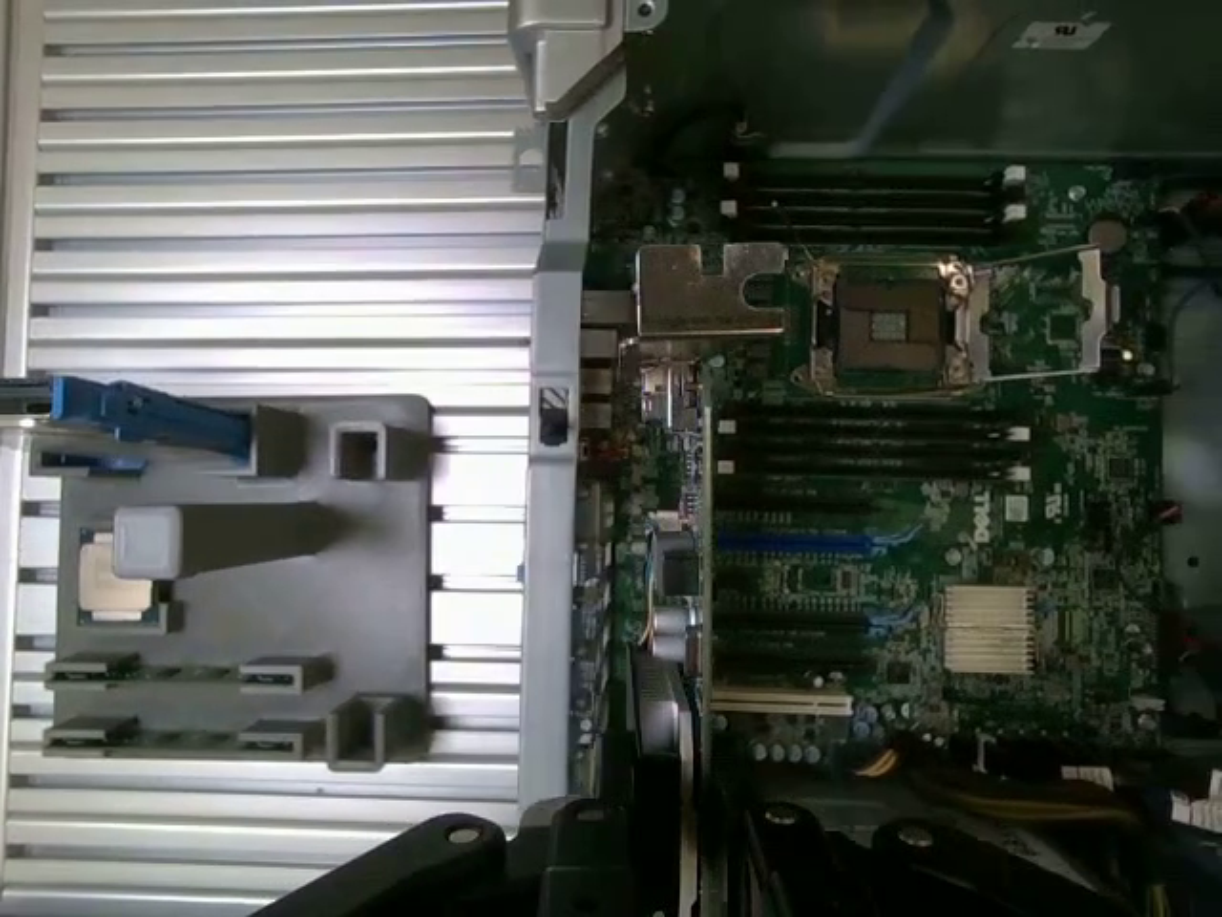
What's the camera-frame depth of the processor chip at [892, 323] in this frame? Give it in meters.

Approx. 0.396m.

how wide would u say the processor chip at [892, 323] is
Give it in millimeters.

Approx. 56mm.

